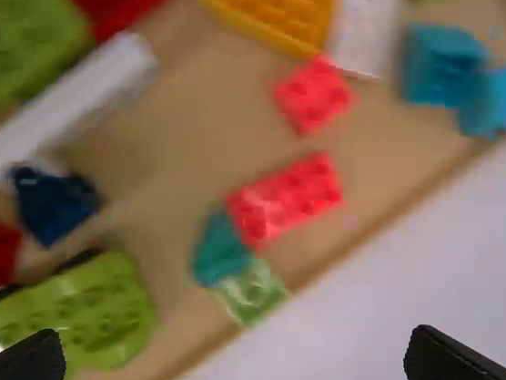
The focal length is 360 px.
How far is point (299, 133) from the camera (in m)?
0.21
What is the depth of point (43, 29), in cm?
15.7
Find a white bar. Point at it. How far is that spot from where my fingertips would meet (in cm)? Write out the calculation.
Where the fingertips would meet: pixel (236, 347), depth ≈ 9.5 cm
White bar: pixel (63, 105), depth ≈ 15.8 cm
Ahead = object depth - fingertip depth = 15.8 - 9.5 = 6.3 cm
Right of the fingertips ≈ -7.7 cm
Down from the fingertips ≈ -8.5 cm
Straight-line distance = √(ahead² + right² + down²) = √(6.3² + (-7.7)² + (-8.5)²) = 13.1 cm
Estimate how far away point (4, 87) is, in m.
0.16
